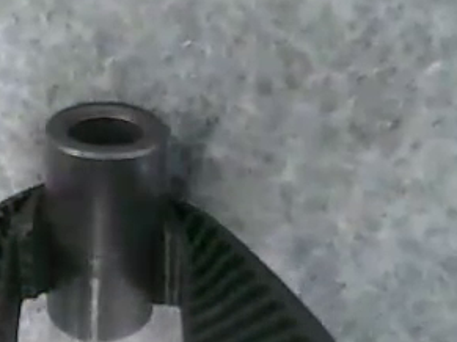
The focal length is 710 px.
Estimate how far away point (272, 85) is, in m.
0.120
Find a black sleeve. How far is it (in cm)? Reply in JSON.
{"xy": [106, 178], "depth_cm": 10.5}
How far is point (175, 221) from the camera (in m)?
0.116
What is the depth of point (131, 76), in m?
0.120
